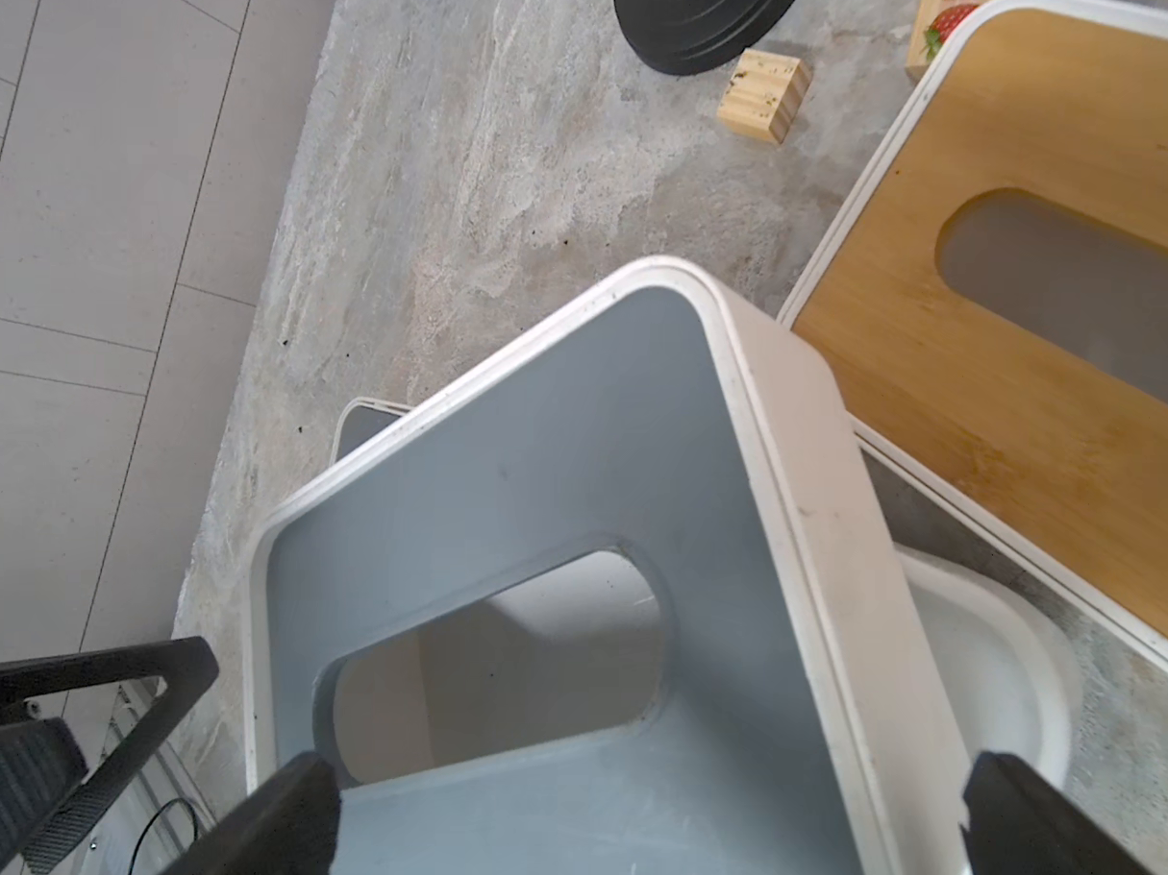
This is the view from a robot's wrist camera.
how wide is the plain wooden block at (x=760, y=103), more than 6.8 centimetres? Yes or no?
No.
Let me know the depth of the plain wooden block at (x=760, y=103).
About 0.282 metres.
